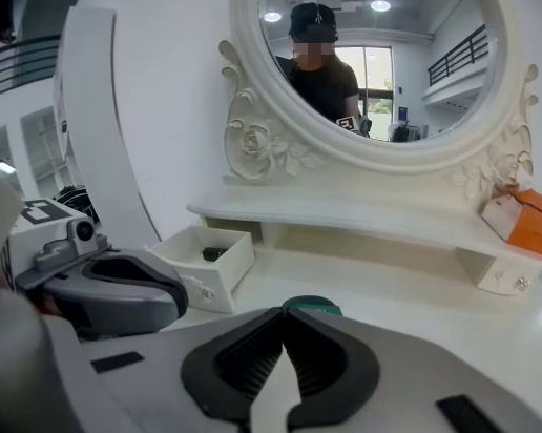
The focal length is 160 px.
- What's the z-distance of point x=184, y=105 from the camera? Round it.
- 0.39 m
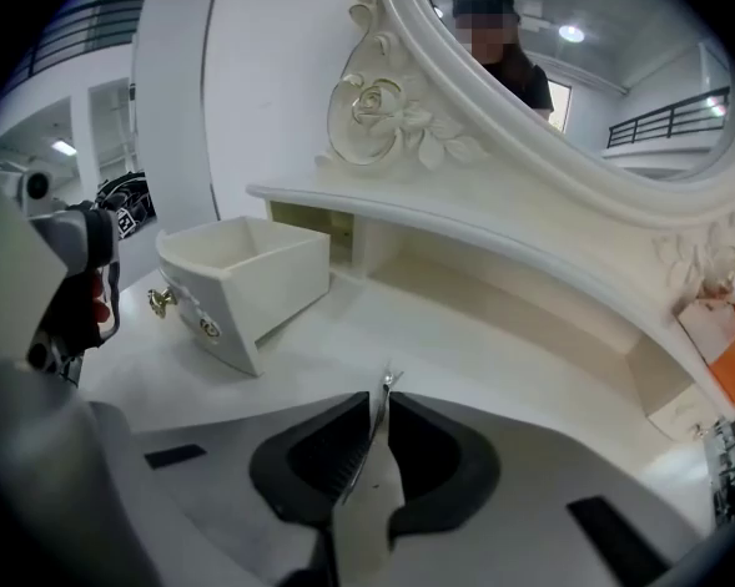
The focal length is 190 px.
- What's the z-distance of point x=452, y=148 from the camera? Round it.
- 0.17 m
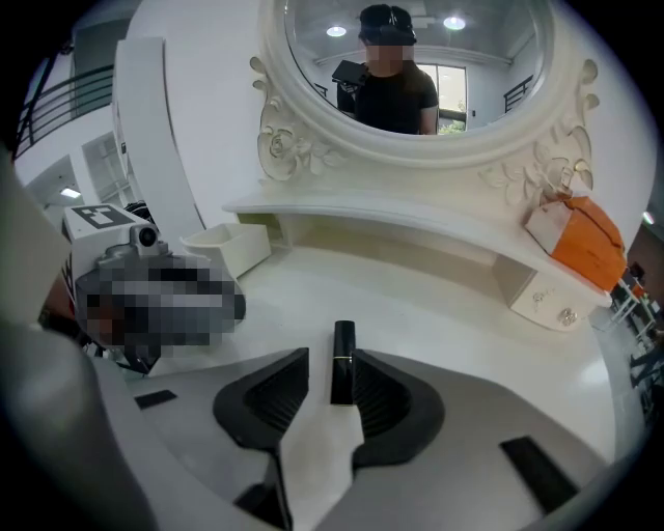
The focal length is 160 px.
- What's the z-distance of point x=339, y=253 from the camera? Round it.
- 0.28 m
